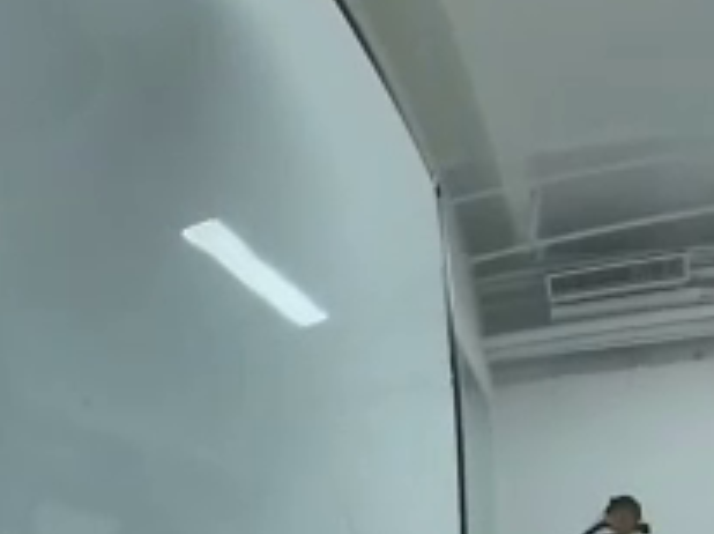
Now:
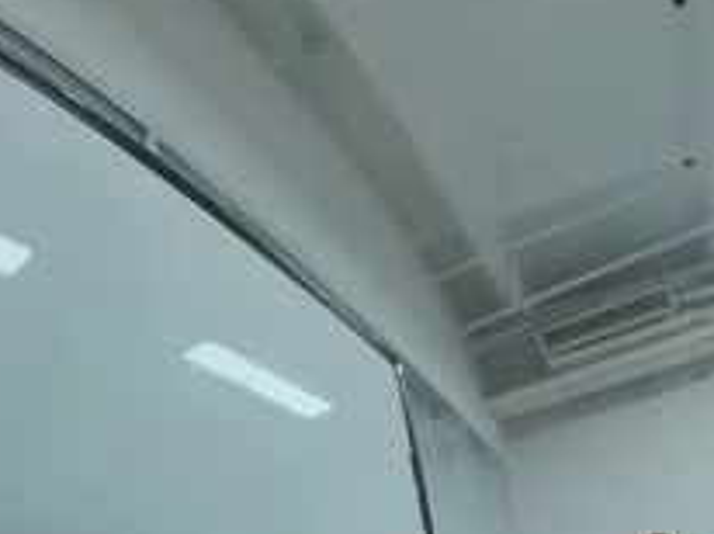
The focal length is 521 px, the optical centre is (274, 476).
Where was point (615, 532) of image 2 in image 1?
[585, 490]
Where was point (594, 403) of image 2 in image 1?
[588, 362]
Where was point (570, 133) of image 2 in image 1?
[618, 78]
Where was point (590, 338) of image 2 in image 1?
[598, 292]
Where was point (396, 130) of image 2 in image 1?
[443, 37]
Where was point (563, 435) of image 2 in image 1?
[551, 387]
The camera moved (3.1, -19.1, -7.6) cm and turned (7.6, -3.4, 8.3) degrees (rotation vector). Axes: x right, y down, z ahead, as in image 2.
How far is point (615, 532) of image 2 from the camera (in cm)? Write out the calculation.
Match in image 1: (585, 490)
Lens distortion: too large to triangulate
Estimated depth: about 331.8 cm
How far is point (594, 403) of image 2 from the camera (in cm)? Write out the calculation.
Match in image 1: (588, 362)
Lens distortion: too large to triangulate
Estimated depth: about 361.8 cm
